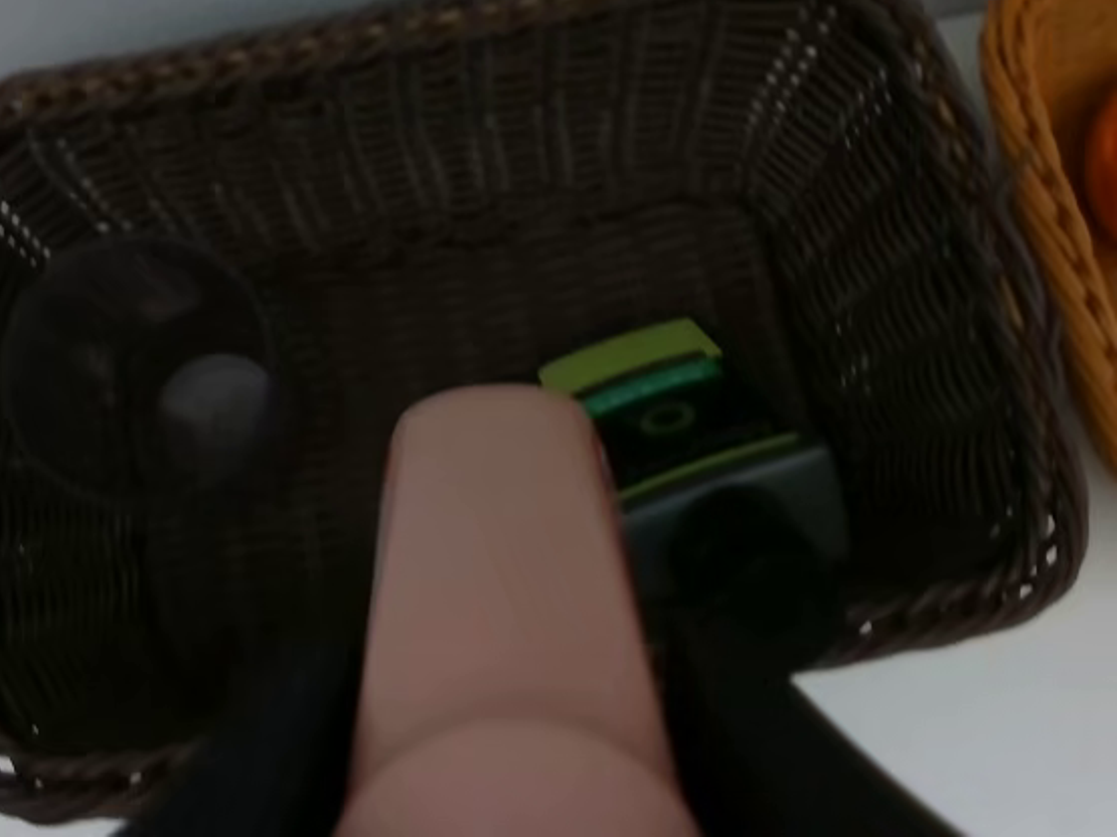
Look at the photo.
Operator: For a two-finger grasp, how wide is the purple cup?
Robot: about 9.2 centimetres
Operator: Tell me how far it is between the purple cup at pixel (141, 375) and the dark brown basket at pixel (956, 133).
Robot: about 28.2 centimetres
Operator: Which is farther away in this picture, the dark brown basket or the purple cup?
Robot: the purple cup
